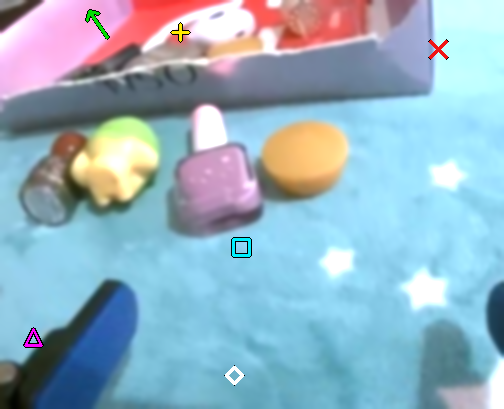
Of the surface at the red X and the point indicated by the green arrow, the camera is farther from the point indicated by the green arrow.
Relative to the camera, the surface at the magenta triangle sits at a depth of 163 millimeters.
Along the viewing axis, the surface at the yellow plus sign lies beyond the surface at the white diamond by 224 millimeters.
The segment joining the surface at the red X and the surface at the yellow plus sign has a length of 226 millimeters.
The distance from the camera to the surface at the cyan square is 172 millimeters.
